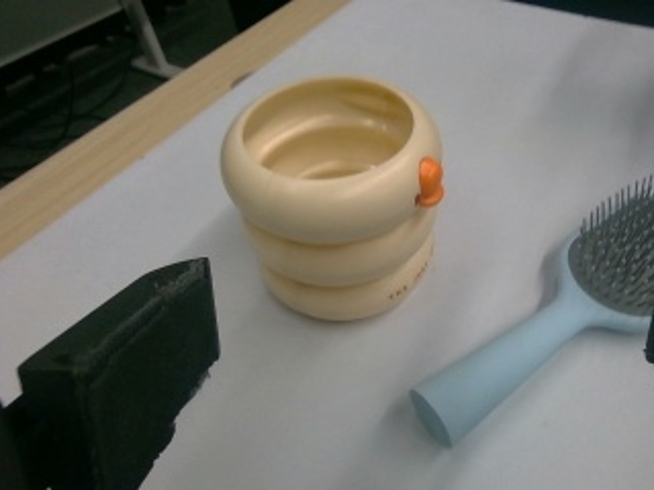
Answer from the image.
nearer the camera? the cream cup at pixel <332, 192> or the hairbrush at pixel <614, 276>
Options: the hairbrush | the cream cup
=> the cream cup
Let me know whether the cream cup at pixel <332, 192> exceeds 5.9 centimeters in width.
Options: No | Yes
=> Yes
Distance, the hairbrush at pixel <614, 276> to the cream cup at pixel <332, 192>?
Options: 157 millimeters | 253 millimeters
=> 157 millimeters
